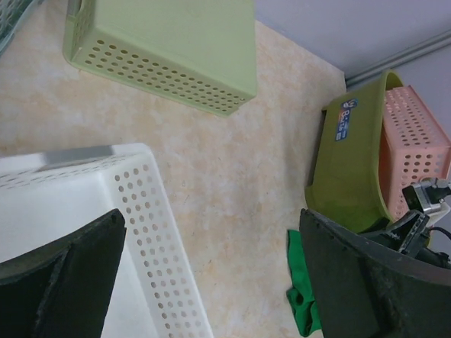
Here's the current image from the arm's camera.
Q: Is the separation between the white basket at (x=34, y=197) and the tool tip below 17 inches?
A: yes
